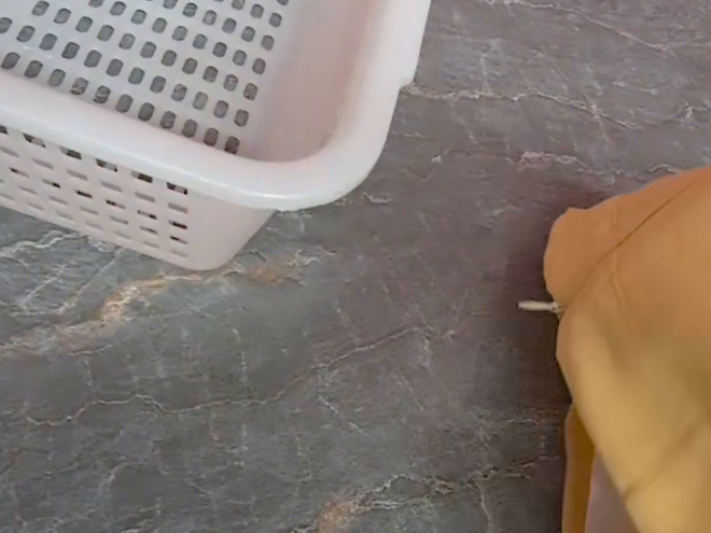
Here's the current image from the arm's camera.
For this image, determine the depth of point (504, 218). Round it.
36 cm

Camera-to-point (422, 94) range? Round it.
39 cm

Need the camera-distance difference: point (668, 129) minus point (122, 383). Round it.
16 cm

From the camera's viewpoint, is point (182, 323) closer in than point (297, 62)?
yes

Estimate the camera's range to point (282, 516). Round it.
26 cm

